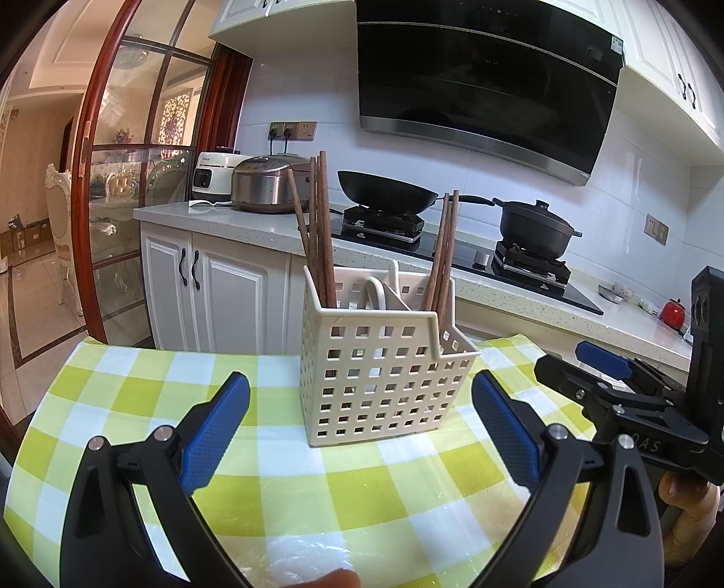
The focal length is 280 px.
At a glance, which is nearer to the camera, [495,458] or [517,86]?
[495,458]

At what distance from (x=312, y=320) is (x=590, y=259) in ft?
4.046

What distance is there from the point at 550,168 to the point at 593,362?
93.2cm

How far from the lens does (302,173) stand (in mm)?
903

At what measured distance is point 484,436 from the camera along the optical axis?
0.266m

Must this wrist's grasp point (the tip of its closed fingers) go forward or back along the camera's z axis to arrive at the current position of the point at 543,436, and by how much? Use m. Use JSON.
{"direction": "back", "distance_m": 0.068}

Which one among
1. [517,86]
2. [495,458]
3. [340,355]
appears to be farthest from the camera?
[517,86]

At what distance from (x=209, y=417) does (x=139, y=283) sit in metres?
1.461

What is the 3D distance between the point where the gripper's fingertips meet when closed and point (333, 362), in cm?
6.2

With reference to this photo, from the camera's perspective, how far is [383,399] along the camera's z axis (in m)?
0.225

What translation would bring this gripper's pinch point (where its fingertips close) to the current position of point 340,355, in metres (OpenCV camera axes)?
(-0.014, 0.005, 0.057)

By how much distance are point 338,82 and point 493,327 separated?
3.879 ft

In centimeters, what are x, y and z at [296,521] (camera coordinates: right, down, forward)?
(-4.9, 16.9, 15.7)

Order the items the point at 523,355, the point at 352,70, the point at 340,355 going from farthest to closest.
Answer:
1. the point at 352,70
2. the point at 523,355
3. the point at 340,355

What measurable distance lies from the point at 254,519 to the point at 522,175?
1.211 metres

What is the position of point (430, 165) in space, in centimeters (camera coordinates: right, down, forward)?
(27.4, -52.4, 99.2)

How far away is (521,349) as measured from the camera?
47.1cm

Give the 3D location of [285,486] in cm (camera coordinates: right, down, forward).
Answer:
(-6.2, 15.6, 18.5)

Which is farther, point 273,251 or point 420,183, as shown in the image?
point 420,183

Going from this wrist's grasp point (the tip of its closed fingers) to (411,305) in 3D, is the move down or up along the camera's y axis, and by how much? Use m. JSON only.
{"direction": "up", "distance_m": 0.027}

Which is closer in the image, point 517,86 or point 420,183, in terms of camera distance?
point 517,86

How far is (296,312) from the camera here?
691 millimetres

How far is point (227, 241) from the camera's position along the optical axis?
0.693m

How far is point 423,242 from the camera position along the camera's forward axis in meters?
0.774

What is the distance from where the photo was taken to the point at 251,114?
114.2 cm

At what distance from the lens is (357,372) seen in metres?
0.201

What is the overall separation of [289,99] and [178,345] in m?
1.232
